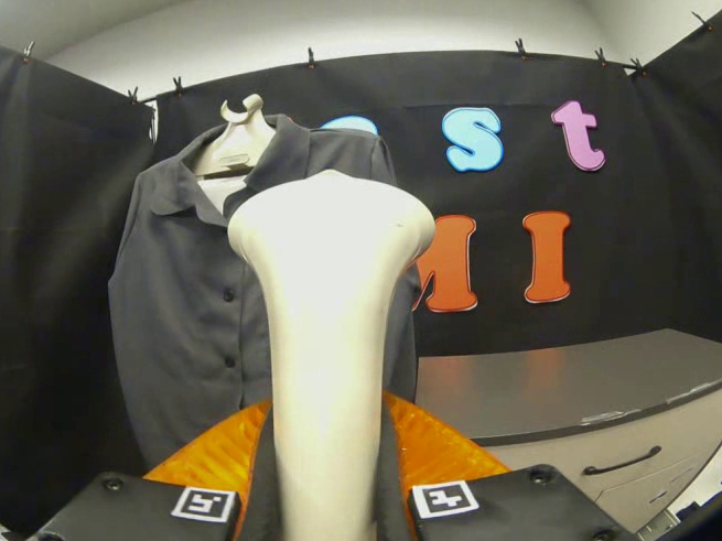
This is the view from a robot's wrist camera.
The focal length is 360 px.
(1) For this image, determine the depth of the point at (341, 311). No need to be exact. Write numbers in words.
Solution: Twelve centimetres
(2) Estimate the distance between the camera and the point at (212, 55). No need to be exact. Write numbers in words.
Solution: One hundred fifty-nine centimetres
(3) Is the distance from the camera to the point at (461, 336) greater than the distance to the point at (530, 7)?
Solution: No
